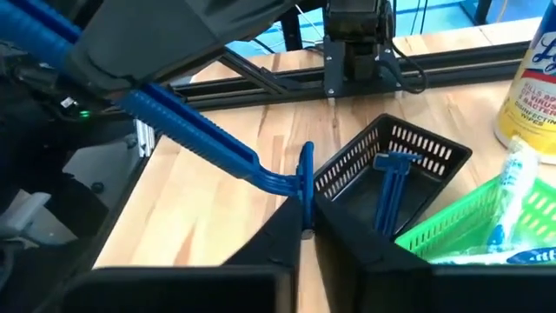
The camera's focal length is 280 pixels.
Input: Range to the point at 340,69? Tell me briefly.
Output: In camera coordinates, the point at 340,69 has a depth of 504 millimeters.
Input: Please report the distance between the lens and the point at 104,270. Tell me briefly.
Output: In camera coordinates, the point at 104,270 has a depth of 34 millimeters.
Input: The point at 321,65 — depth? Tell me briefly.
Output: From the viewpoint of this photo, the point at 321,65 is 592 millimeters away.
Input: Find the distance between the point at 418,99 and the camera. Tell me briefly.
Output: From where the picture was taken, the point at 418,99 is about 467 millimeters away.
